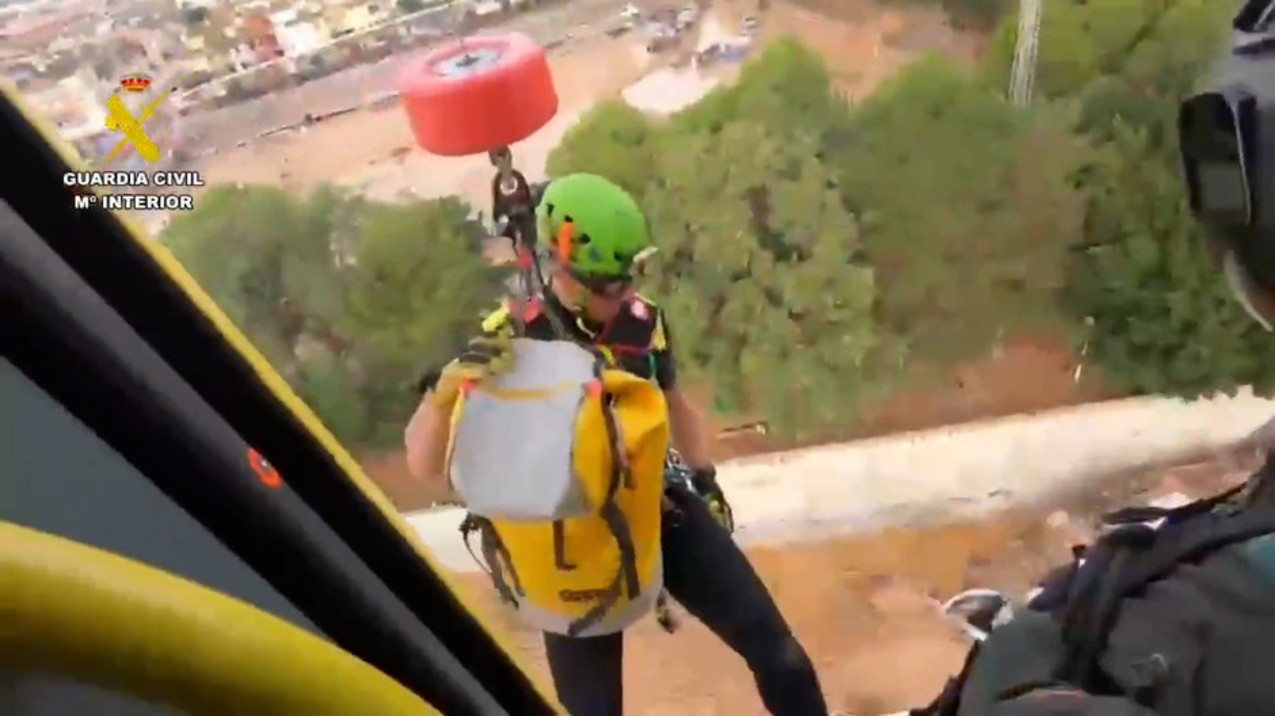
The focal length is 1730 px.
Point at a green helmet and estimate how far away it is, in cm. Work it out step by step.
Pixel: (593, 227)
Endpoints: (545, 189), (635, 262)
Span in the image = sqrt((635 - 545)**2 + (262 - 189)**2) = 116 px
Physical span ~ 24.0 cm
Distance from the camera = focal length * physical span / span in the image = 1730 * 24.0 / 116 = 357.9 cm
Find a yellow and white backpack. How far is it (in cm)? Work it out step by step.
Pixel: (564, 487)
Endpoints: (537, 341), (594, 633)
Span in the image = sqrt((594 - 537)**2 + (633 - 341)**2) = 298 px
Physical span ~ 60.1 cm
Distance from the camera = focal length * physical span / span in the image = 1730 * 60.1 / 298 = 348.9 cm
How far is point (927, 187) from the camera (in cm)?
489.8
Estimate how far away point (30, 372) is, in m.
2.010
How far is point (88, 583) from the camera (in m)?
1.846
